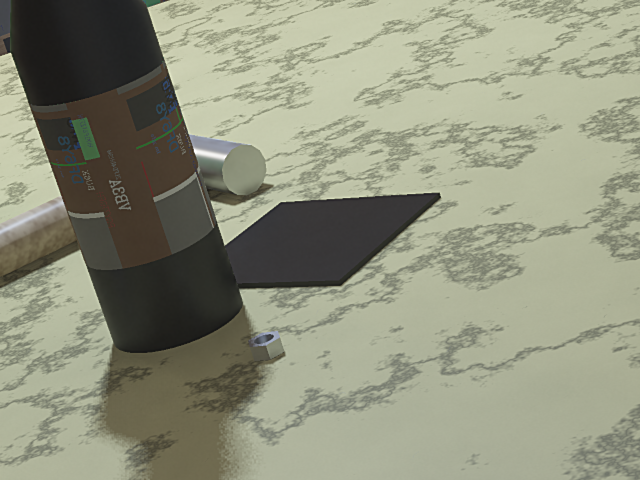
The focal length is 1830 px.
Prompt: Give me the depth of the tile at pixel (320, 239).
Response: approximately 85.0 centimetres

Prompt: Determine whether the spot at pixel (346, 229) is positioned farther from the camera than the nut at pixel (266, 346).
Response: yes

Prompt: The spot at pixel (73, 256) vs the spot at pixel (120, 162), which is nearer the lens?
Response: the spot at pixel (120, 162)

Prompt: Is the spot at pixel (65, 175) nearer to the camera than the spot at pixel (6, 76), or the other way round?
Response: the spot at pixel (65, 175)

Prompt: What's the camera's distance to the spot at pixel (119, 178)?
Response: approximately 75.7 centimetres

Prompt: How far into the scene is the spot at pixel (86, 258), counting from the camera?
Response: approximately 78.5 centimetres

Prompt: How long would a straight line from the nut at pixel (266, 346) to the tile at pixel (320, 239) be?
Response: approximately 12.2 centimetres

